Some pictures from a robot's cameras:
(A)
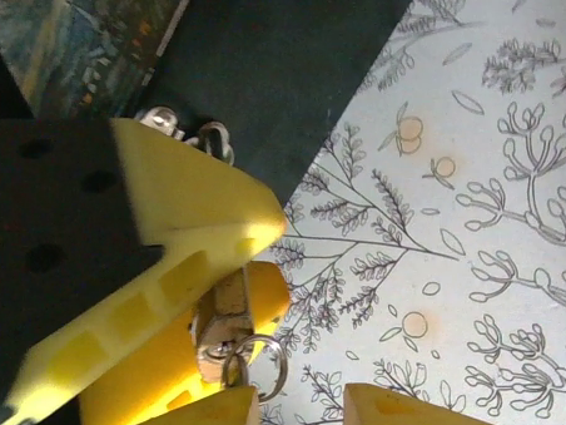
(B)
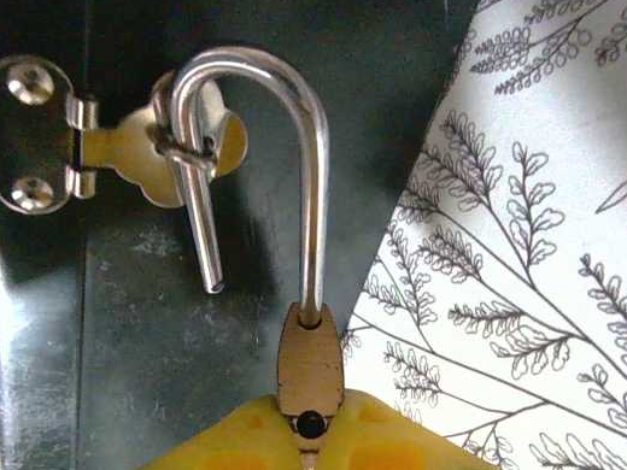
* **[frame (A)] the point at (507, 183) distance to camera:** 153 millimetres.
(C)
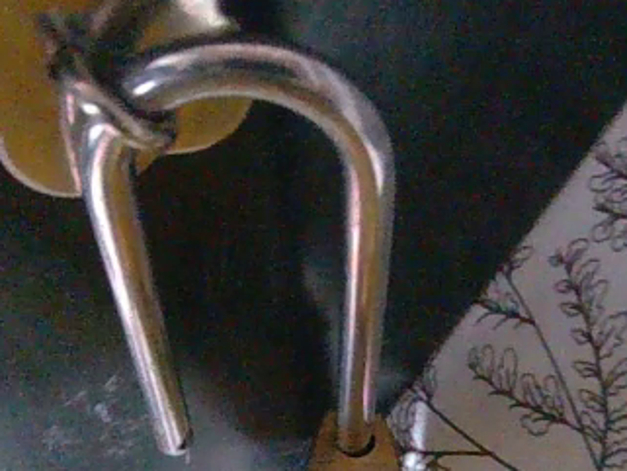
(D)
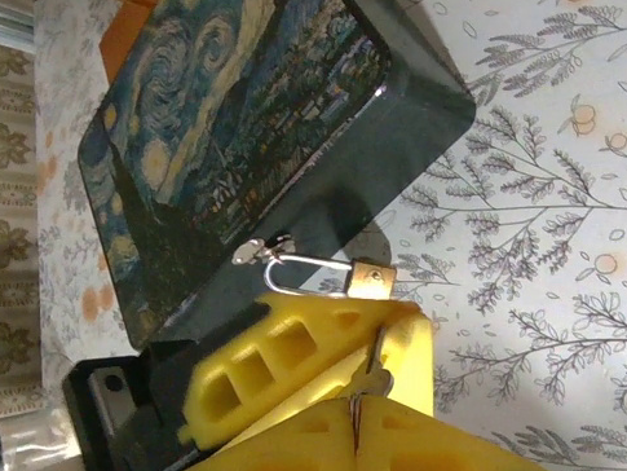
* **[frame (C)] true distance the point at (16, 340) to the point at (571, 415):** 63 millimetres.
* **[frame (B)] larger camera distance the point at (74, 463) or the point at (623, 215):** The point at (74, 463).
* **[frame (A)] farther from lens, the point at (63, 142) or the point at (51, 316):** The point at (63, 142).
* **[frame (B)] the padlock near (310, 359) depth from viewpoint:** 94 millimetres.
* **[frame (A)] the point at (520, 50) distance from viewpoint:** 156 millimetres.
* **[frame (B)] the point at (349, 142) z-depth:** 107 millimetres.
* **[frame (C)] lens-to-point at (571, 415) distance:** 86 millimetres.
